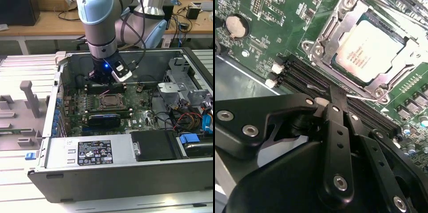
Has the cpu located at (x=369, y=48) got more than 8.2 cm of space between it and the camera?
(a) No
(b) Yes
(b) Yes
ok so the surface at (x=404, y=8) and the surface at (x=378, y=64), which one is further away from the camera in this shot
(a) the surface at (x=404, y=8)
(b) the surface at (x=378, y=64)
(b) the surface at (x=378, y=64)
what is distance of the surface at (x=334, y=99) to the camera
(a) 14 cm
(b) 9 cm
(a) 14 cm
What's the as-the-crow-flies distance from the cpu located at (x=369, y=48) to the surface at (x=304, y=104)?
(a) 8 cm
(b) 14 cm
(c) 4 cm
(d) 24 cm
(a) 8 cm
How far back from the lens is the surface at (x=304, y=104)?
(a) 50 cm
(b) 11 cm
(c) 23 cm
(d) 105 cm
(b) 11 cm
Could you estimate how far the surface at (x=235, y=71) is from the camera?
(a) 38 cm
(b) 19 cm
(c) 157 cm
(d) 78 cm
(b) 19 cm
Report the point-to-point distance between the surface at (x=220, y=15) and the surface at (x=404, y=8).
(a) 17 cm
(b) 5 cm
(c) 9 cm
(a) 17 cm
